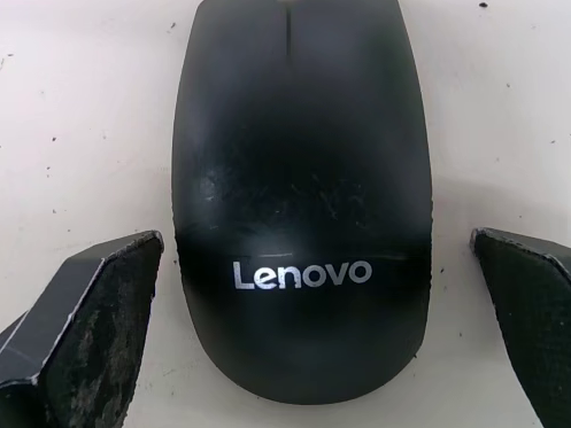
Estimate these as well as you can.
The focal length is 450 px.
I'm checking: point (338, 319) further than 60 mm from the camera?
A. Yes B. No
A
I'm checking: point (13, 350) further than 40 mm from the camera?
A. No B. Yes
B
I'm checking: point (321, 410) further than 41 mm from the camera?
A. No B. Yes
B
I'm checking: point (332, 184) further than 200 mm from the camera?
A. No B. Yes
A
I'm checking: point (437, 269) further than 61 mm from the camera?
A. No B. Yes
B
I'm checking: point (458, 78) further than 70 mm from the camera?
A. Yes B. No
A
